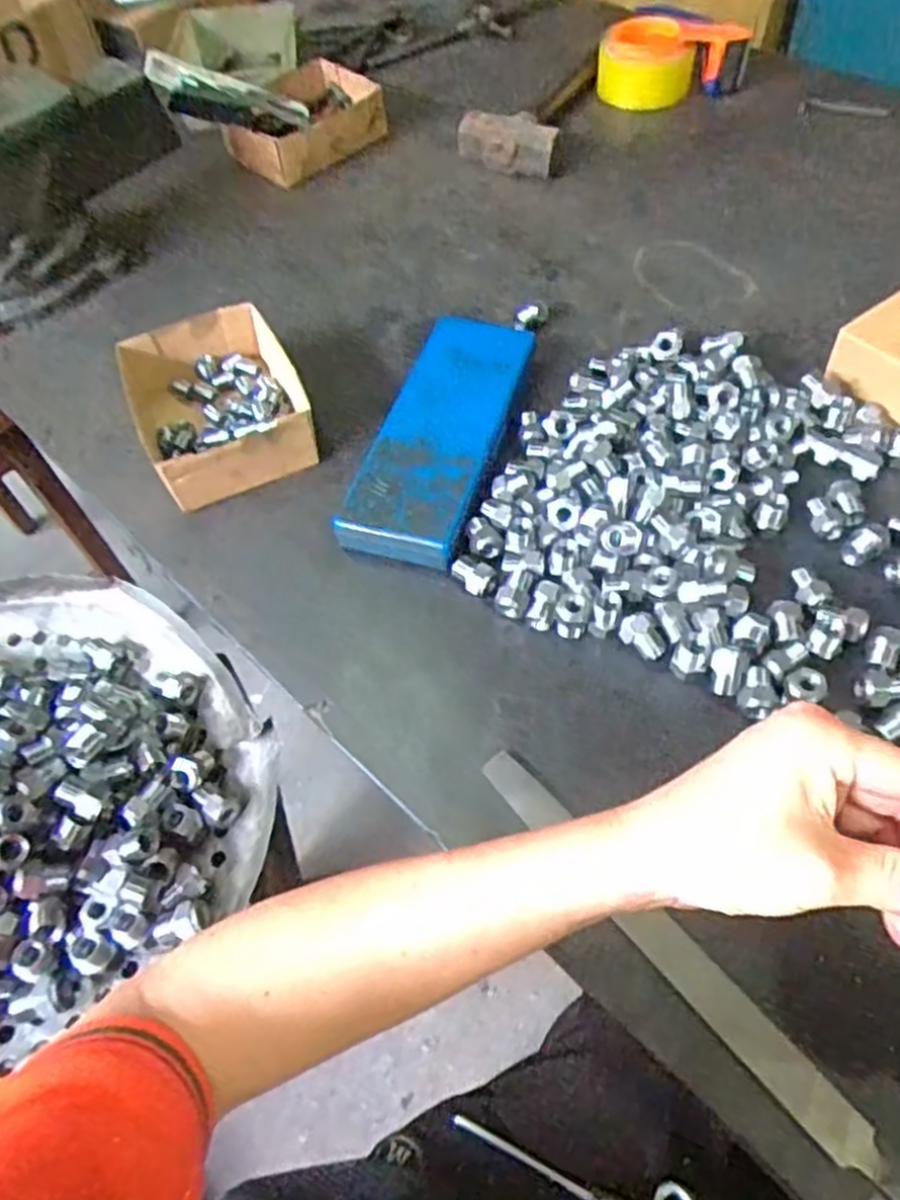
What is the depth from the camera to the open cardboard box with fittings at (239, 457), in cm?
64.2
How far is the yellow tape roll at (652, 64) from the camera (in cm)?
94.4
